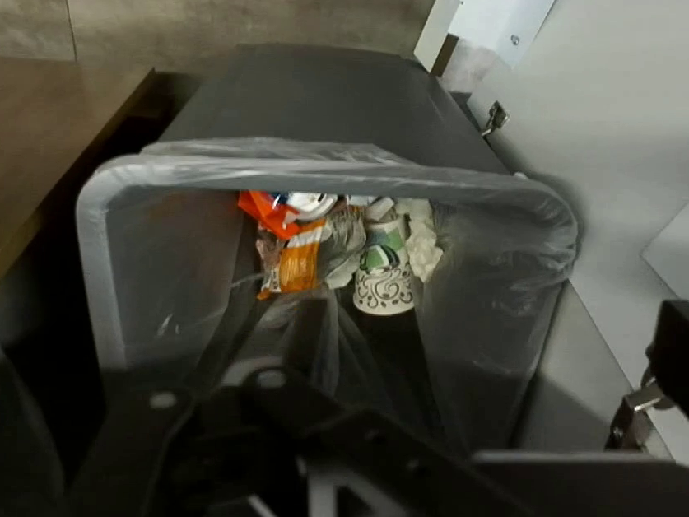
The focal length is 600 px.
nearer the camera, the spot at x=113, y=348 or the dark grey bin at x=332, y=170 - the dark grey bin at x=332, y=170
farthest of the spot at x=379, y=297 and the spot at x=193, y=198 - the spot at x=379, y=297
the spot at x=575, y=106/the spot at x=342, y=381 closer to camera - the spot at x=575, y=106
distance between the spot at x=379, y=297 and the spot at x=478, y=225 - 0.189 meters
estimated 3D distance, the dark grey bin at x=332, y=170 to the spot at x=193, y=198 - 0.178 meters
